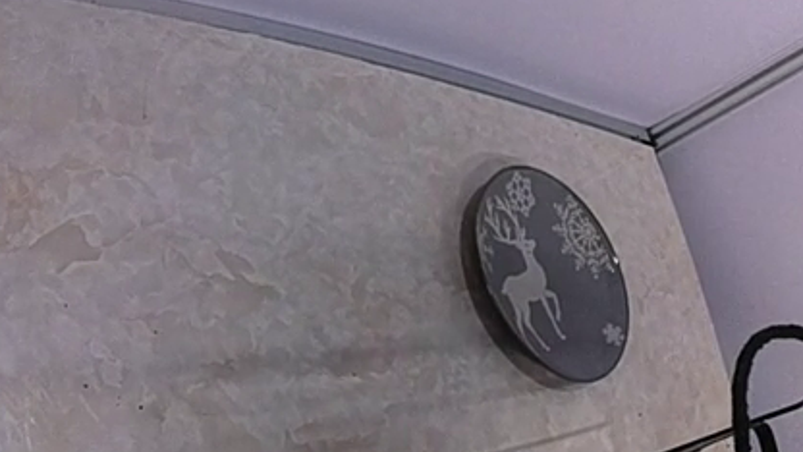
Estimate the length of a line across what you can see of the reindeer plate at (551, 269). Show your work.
Physical size ≈ 21.0 cm
Edge pixels: (491, 182), (613, 365)
Apparent size = √((613 − 491)² + (365 − 182)²) = 220 px
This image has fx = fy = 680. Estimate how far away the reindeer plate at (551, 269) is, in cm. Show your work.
Depth = focal length × physical size / apparent size = 680 × 21.0 / 220 = 64.9 cm
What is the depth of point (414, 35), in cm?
64.4
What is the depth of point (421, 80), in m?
0.635
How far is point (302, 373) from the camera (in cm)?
43.7
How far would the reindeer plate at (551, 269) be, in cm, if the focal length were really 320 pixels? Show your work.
Depth = focal length × physical size / apparent size = 320 × 21.0 / 220 = 30.5 cm
